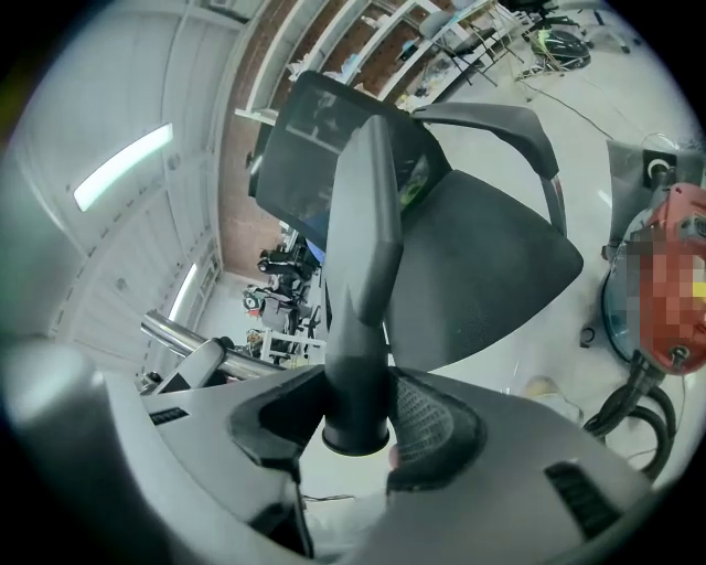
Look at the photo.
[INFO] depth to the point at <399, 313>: 49.8 cm
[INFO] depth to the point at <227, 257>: 432.0 cm
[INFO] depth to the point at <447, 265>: 39.5 cm
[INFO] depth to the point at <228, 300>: 459.9 cm
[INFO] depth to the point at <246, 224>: 341.4 cm
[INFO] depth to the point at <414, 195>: 48.7 cm
